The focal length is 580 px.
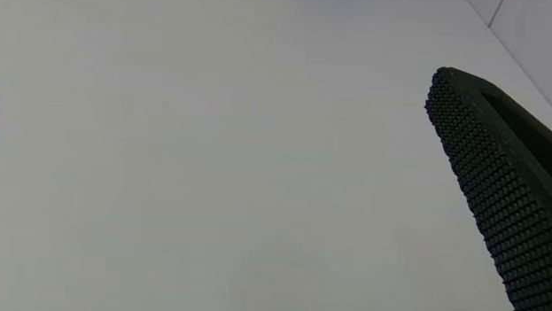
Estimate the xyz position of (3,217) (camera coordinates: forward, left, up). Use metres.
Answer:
(0.253, 0.126, -0.030)

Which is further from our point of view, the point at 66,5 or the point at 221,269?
the point at 66,5

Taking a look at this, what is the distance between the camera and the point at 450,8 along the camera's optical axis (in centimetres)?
50.3

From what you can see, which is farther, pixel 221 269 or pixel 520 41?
pixel 520 41

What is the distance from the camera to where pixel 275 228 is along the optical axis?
0.936 ft

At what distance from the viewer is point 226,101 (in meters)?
0.351

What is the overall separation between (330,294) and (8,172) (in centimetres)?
16.5

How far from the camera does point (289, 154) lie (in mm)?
327

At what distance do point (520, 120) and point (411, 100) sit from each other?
0.285 meters

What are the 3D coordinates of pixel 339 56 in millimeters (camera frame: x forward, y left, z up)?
(413, -43, 70)

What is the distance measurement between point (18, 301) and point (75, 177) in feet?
0.241

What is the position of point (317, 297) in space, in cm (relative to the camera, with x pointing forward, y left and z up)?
(26.1, -1.6, -6.1)

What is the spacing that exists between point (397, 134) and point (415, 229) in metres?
0.074

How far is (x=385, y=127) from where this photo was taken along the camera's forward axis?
0.363 metres

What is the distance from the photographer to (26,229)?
9.89 inches

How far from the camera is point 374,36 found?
44.4cm

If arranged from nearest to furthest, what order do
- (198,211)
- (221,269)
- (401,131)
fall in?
1. (221,269)
2. (198,211)
3. (401,131)

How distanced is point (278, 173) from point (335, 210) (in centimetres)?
3.5

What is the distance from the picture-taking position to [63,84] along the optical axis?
33.3 cm

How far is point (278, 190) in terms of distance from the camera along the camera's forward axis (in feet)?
0.999

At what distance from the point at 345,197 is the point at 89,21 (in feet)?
0.710

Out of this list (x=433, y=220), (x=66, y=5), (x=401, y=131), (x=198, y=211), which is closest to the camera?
(x=198, y=211)

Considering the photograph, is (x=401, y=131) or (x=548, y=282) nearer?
(x=548, y=282)
